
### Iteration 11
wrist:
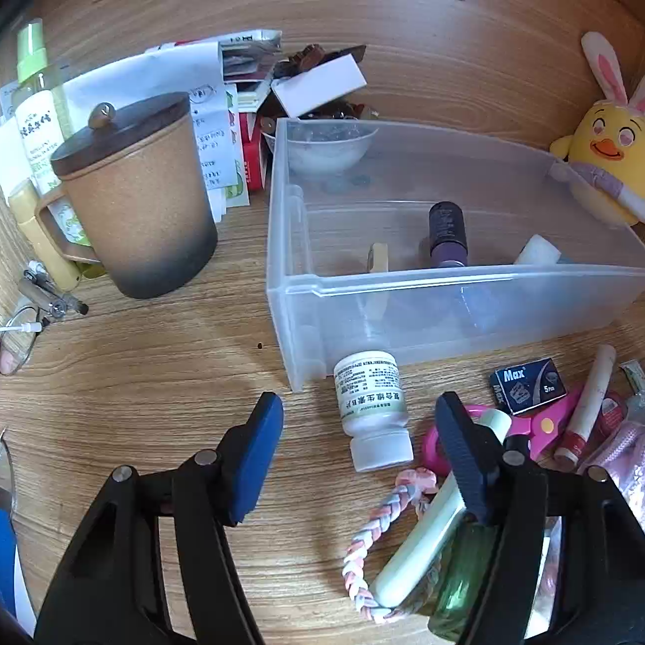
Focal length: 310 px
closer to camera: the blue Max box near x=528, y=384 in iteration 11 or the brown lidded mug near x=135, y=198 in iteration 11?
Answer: the brown lidded mug

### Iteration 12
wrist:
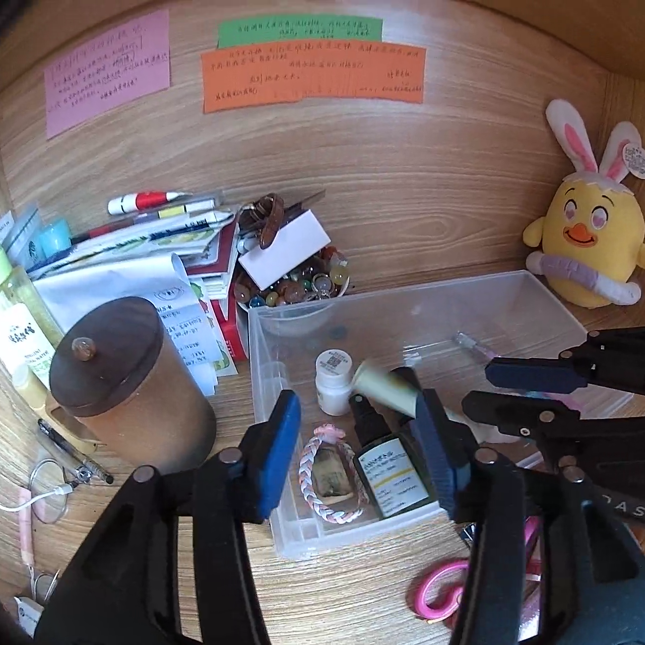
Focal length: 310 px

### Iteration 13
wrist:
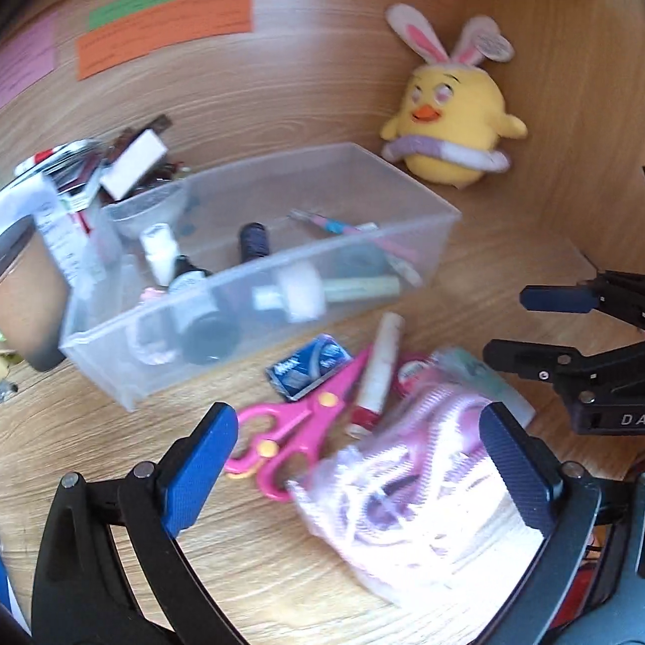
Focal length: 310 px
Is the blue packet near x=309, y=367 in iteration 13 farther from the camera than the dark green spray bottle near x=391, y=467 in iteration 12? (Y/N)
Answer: Y
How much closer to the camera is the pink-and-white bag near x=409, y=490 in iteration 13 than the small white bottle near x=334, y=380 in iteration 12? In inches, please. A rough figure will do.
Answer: 3 inches
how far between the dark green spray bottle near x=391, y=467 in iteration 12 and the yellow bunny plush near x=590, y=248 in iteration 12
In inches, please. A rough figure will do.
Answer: 13 inches
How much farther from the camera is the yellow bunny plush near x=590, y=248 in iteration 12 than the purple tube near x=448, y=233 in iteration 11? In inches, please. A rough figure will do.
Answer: 4 inches
